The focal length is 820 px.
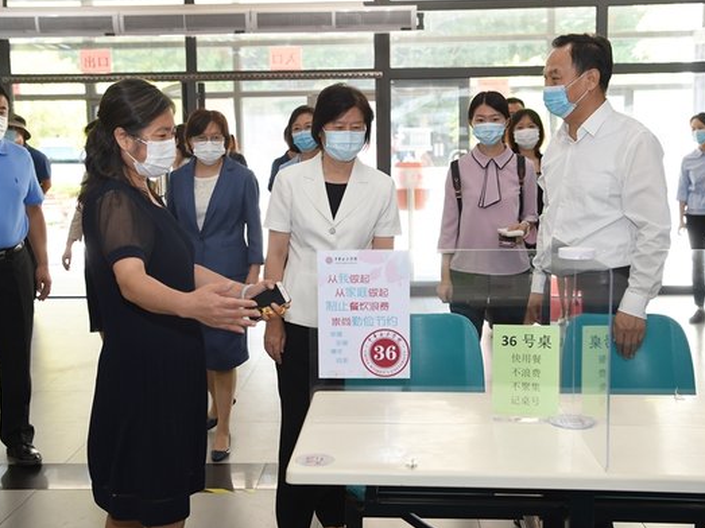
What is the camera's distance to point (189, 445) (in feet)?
7.06

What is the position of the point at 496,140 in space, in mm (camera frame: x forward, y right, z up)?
(3882, 681, 583)

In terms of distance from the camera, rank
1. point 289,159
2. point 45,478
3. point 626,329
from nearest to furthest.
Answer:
point 626,329
point 45,478
point 289,159

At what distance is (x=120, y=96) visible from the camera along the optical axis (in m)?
2.11

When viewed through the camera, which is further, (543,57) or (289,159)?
(543,57)

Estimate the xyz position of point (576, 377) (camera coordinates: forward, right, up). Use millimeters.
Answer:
(2126, 579, -295)

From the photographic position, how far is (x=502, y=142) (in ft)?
13.0

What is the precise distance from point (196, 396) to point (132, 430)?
0.18 m

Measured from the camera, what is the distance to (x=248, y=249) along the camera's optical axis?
405cm

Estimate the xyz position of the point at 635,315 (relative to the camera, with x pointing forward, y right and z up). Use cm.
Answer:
(249, 86, -16)

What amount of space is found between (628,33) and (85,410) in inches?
233

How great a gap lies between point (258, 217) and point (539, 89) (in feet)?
15.3

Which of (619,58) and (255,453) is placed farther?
(619,58)

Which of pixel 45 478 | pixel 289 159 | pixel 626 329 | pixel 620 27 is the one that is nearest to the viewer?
pixel 626 329

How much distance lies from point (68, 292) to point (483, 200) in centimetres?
595

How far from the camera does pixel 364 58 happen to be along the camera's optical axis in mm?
7812

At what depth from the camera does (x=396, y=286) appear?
2.12m

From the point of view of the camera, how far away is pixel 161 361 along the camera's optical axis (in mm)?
2074

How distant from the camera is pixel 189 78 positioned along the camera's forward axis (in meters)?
7.85

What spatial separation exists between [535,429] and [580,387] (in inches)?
6.9

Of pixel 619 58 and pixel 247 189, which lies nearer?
pixel 247 189

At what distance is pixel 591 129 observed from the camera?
2738 mm

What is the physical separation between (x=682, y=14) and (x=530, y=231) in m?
4.93
